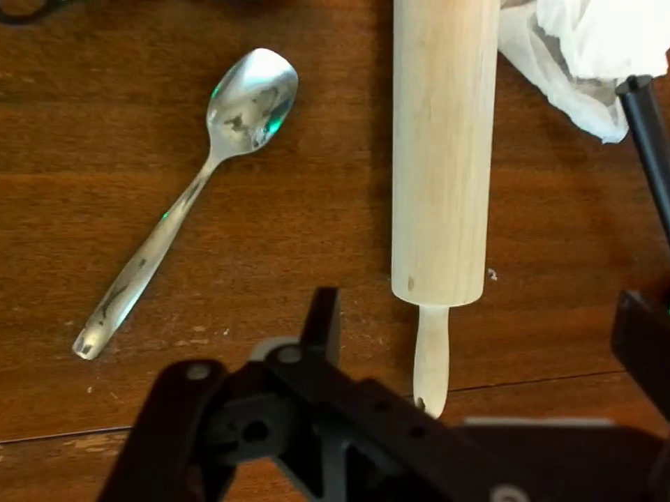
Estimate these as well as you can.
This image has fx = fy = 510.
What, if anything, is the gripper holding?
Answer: Nothing that can be seen
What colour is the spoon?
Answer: Silver
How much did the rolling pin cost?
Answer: The photo can't tell us what the rolling pin cost.
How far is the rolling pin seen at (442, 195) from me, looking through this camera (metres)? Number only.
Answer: 0.275
